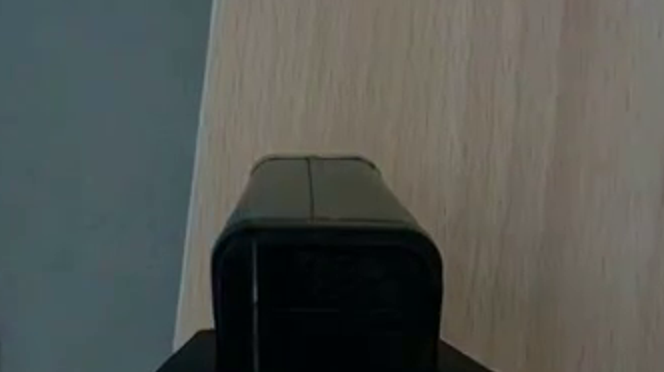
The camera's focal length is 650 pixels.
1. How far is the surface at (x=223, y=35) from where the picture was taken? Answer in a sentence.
The depth of the surface at (x=223, y=35) is 18.4 cm.
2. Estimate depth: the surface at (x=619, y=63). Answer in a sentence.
The camera sees the surface at (x=619, y=63) at a depth of 16.6 cm.
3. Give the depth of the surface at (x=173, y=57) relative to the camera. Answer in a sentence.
The estimated depth of the surface at (x=173, y=57) from the camera is 116.0 cm.
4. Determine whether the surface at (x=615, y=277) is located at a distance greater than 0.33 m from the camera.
no
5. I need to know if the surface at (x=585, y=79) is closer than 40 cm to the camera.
yes
